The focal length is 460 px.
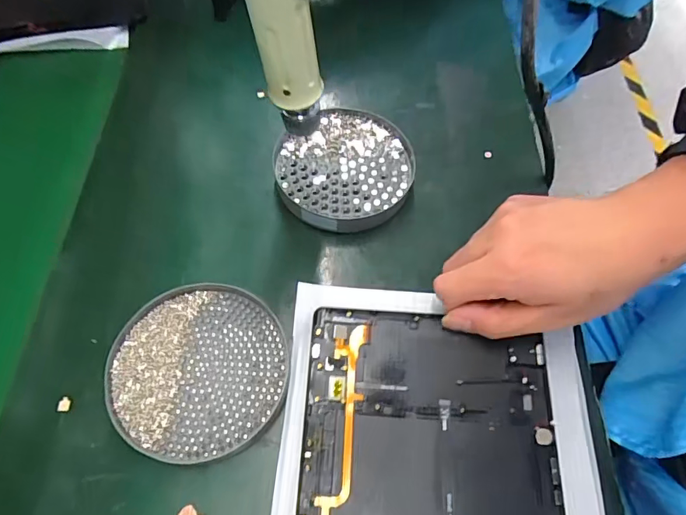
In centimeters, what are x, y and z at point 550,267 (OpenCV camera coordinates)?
(12.5, 0.6, 27.7)

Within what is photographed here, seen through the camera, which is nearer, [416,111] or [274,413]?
[274,413]

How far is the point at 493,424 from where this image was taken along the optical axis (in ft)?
0.960

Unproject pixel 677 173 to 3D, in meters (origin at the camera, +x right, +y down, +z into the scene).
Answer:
(0.215, -0.054, 0.296)

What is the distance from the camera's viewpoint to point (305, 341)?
0.314 metres

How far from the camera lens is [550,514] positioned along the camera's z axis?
272 mm

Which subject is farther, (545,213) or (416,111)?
(416,111)

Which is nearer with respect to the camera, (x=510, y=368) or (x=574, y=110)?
(x=510, y=368)

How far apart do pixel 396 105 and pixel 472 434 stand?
30.1 cm

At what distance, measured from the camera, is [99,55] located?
18.87 inches

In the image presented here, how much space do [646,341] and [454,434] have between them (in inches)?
7.46

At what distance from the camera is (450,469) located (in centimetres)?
28.2

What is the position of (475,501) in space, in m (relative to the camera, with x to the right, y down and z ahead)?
(0.079, 0.145, 0.274)

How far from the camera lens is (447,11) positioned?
1.938ft

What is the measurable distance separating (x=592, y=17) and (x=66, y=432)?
0.839 meters

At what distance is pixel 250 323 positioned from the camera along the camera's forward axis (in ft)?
1.062

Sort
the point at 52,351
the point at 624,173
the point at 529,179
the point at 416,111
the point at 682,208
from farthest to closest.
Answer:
the point at 624,173
the point at 416,111
the point at 529,179
the point at 52,351
the point at 682,208

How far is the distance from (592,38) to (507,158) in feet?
1.647

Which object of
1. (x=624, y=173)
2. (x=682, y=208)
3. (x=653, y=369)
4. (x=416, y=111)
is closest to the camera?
(x=682, y=208)

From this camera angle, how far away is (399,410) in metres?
0.295

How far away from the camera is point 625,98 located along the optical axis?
55.96 inches

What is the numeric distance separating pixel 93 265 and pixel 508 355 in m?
0.310

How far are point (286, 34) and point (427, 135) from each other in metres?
0.209
